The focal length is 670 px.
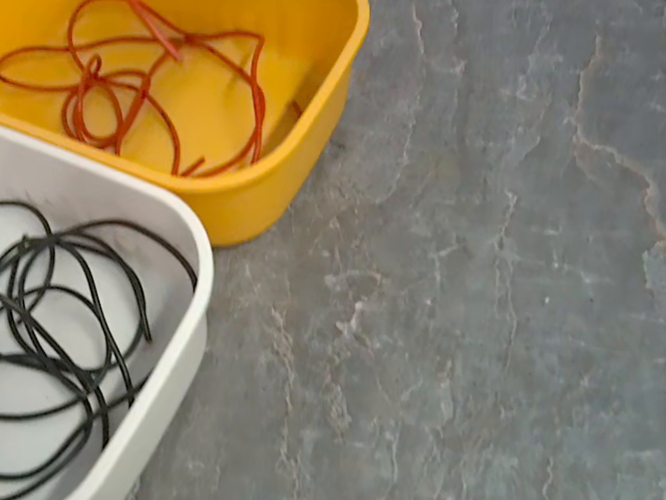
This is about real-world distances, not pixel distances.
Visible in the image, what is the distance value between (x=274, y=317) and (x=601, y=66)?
23.1 centimetres

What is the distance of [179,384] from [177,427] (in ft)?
0.117

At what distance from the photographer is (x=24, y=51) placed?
41.8 centimetres

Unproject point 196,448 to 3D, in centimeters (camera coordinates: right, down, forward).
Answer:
(-6.3, 8.5, 30.6)

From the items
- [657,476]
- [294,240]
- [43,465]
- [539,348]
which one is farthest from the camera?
[294,240]

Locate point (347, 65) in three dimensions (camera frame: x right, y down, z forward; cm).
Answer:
(0.3, -8.4, 34.4)

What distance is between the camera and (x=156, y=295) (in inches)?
13.40

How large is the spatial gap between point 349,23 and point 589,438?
217 mm

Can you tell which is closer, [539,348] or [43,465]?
[43,465]

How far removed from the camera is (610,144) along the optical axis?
404 millimetres

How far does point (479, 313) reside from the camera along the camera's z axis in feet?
1.144

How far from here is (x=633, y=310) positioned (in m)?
0.352

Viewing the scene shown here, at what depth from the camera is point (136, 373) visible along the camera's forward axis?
0.319m

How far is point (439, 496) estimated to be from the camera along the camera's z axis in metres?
0.302

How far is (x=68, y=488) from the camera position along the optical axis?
28.7 cm

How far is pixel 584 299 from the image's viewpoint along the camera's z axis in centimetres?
35.4

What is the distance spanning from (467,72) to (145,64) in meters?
0.198

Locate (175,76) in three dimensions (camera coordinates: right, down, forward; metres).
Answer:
(-0.103, -0.106, 0.431)

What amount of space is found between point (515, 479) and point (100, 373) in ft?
0.597

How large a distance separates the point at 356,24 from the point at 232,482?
8.58 inches

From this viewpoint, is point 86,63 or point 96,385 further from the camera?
point 86,63

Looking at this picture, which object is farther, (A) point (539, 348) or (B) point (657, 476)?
(A) point (539, 348)

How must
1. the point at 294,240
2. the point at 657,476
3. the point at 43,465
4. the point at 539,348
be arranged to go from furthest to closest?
1. the point at 294,240
2. the point at 539,348
3. the point at 657,476
4. the point at 43,465
